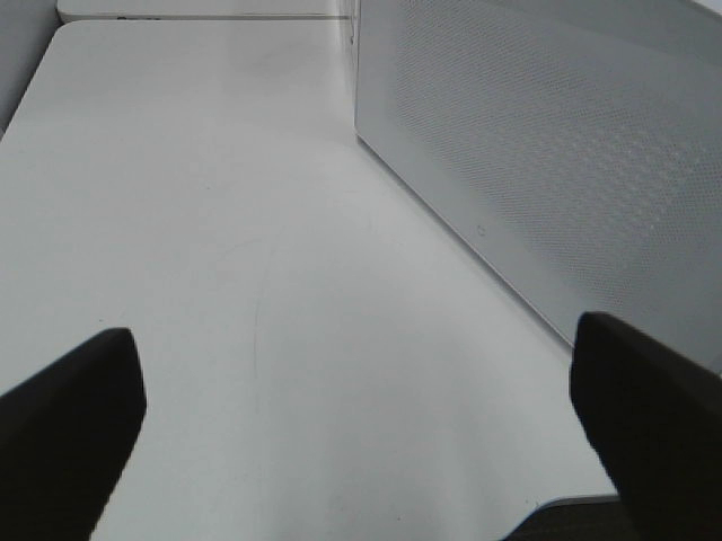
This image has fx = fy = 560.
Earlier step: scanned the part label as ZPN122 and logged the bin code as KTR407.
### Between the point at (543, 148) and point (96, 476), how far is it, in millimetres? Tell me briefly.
Best guess: 302 millimeters.

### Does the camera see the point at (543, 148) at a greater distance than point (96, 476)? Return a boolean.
true

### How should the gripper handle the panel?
Approach it slowly and avoid scraping its face or knocking its edges.

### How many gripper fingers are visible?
Two

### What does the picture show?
A mostly bare white surface with a grey, finely dotted panel standing on the right and dark gripper fingers at the lower edges.

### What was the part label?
ZPN122

